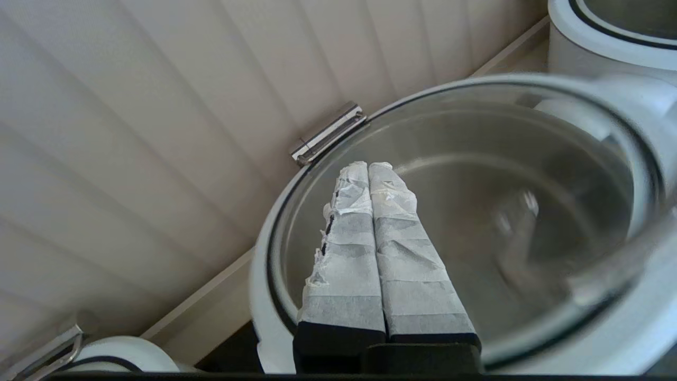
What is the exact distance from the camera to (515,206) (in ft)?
1.219

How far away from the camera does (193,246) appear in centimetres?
48.8

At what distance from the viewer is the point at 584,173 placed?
311mm

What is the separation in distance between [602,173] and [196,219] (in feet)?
1.506

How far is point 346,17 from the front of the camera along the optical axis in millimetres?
422

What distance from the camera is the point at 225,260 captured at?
525mm

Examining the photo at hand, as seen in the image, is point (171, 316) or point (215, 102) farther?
point (171, 316)

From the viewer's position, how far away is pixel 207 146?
42.5cm

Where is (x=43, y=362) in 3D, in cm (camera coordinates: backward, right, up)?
(-37.5, -32.3, -18.1)

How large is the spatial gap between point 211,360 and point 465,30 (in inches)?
23.08

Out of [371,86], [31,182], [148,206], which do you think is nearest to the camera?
[31,182]

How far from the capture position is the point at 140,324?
50.3 centimetres

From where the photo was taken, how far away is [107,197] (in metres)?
0.395

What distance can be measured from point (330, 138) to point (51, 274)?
37.1cm

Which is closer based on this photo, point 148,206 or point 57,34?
point 57,34

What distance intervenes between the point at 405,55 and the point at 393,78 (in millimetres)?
35

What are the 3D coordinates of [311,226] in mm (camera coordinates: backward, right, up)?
(-398, -32, -35)

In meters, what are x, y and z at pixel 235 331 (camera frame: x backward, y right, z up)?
(-0.455, -0.137, -0.178)

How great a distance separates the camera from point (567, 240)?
0.325 meters

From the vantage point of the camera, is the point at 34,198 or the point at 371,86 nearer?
the point at 34,198

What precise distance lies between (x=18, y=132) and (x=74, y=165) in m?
0.052

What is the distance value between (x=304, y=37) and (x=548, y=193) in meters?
0.319

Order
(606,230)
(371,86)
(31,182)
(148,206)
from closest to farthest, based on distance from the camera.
(606,230) → (31,182) → (148,206) → (371,86)
